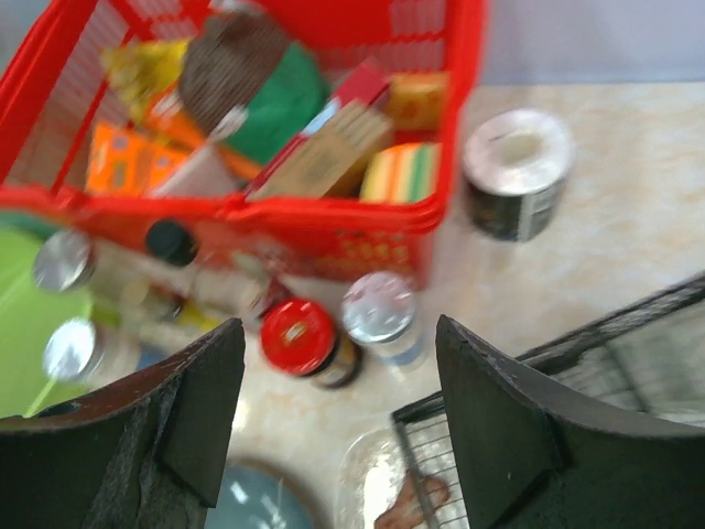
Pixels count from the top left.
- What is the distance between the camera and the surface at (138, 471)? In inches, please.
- 2.8 inches
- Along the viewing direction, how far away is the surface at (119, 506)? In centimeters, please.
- 6.7 centimeters
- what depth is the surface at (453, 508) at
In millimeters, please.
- 400 millimeters
